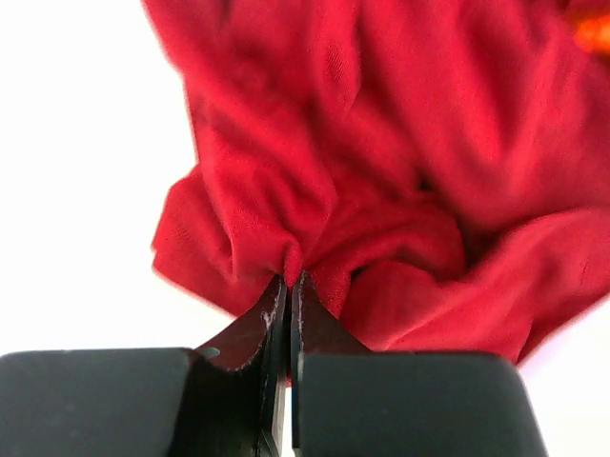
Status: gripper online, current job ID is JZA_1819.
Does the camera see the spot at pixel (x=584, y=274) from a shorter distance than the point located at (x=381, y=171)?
Nope.
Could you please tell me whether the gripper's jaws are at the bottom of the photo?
Yes, the gripper's jaws are at the bottom of the photo.
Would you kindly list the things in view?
In view are a crumpled red cloth, a dark two-jawed gripper, a white surface and a bit of something orange at the upper right edge.
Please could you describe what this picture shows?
The picture shows a wrinkled red piece of fabric on a bright white surface, with the dark jaws of a gripper meeting at its lower edge.
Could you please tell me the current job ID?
The current job ID is JZA_1819.
